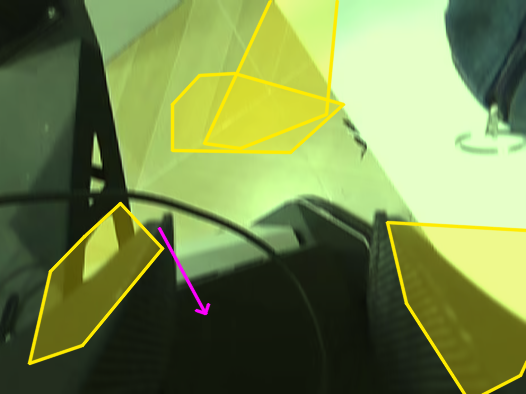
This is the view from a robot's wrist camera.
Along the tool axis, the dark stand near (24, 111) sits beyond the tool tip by 0.352 metres.
